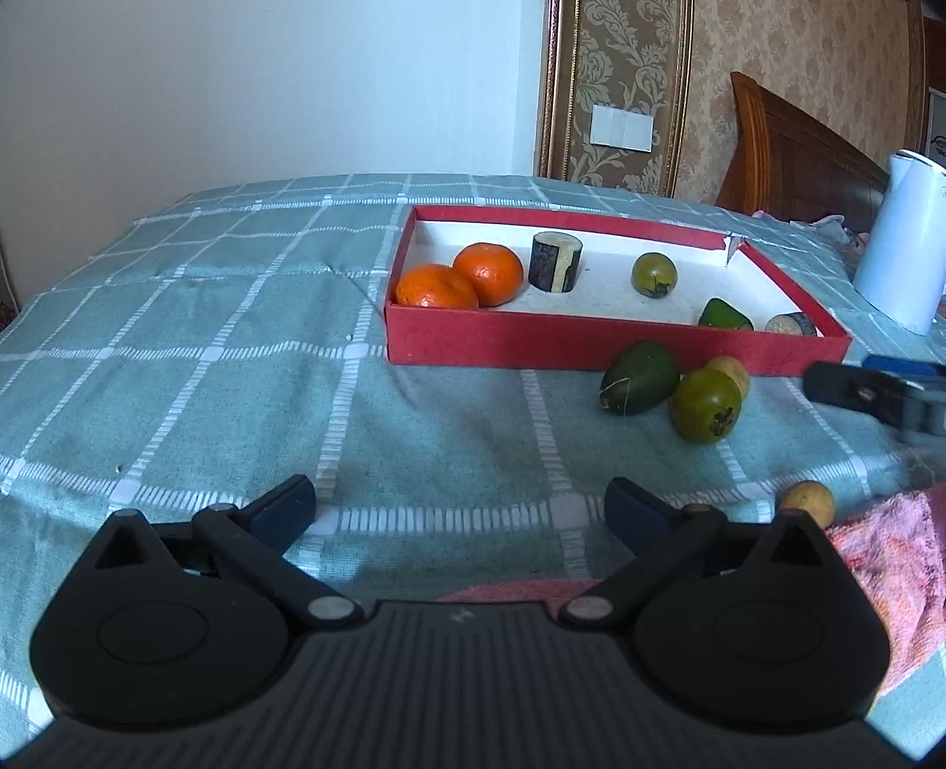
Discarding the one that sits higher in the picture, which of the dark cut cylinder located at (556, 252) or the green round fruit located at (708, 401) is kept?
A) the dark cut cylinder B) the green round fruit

B) the green round fruit

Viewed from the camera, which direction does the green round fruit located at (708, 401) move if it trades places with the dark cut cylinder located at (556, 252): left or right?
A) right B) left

B) left

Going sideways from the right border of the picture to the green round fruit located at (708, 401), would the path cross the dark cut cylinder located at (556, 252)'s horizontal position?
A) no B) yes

A) no

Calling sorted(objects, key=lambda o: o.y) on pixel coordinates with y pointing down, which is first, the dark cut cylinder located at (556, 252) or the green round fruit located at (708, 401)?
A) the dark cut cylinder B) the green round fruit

A) the dark cut cylinder

